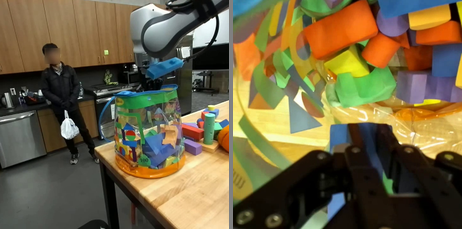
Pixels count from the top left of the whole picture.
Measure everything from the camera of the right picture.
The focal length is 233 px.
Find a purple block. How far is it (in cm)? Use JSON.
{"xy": [411, 86], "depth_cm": 28.0}
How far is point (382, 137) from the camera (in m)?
0.151
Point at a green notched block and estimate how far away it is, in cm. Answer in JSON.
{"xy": [365, 87], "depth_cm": 31.3}
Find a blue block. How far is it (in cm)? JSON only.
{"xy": [339, 132], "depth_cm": 16.5}
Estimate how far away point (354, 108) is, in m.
0.366
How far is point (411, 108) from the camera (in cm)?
36.3
